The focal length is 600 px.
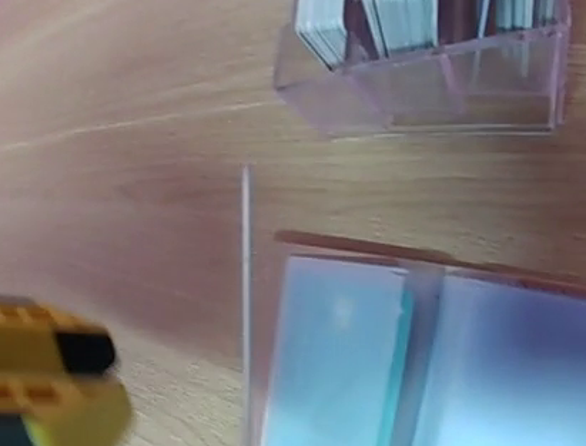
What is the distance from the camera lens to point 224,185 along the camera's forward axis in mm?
263

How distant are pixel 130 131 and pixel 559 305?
0.803ft

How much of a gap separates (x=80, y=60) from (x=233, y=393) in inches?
10.27

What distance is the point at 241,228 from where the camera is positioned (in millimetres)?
251

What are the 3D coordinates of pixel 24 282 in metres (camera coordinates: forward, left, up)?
(0.395, 0.189, -0.041)

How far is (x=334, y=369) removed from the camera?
0.203m

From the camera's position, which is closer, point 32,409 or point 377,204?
point 32,409

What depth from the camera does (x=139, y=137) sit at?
317mm

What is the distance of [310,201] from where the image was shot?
229 millimetres

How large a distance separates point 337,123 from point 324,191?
0.086ft

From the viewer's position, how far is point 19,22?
0.496 meters

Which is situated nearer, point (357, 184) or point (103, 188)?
point (357, 184)

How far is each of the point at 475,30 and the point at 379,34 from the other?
0.031 meters

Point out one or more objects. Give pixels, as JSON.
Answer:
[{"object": "clear slotted stand", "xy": [516, 86]}]

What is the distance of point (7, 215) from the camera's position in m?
0.434

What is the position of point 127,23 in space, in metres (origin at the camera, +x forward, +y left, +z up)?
(0.347, 0.100, 0.125)

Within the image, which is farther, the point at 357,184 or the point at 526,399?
the point at 357,184

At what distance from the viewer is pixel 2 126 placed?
475 millimetres
